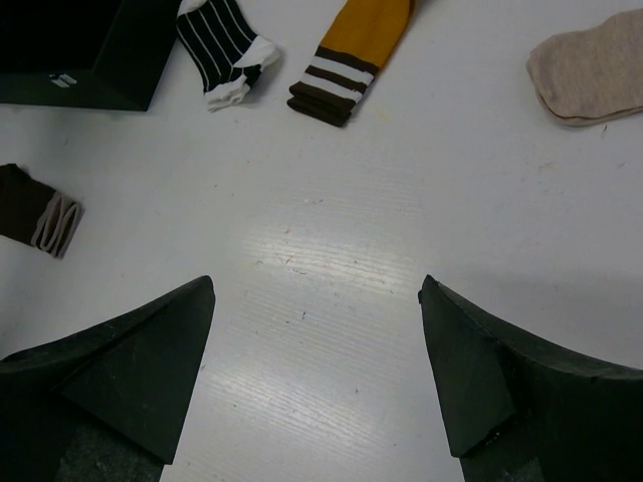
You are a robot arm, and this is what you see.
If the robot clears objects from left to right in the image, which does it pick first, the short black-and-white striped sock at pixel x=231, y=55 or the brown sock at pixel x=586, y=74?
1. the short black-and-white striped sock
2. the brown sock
1.
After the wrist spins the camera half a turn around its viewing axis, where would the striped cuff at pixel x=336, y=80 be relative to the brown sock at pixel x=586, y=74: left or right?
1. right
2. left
1.
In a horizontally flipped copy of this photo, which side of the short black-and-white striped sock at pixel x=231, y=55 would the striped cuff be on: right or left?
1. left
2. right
1.
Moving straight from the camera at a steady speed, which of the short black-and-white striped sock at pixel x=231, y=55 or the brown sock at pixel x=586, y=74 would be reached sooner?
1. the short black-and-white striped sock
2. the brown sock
2.
